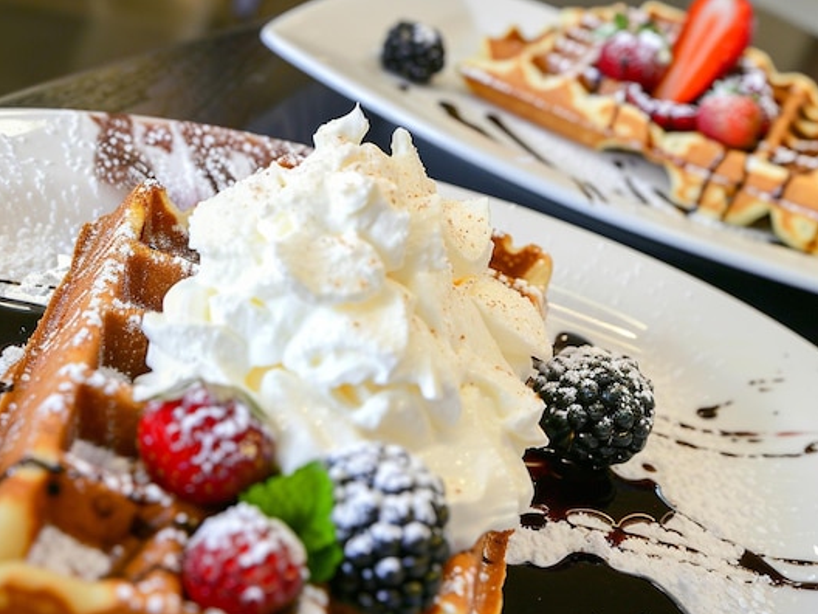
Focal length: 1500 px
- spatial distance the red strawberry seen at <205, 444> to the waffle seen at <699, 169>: 0.276 m.
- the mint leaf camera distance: 0.258 m.
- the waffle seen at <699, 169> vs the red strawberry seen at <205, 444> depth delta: 0.237 m.
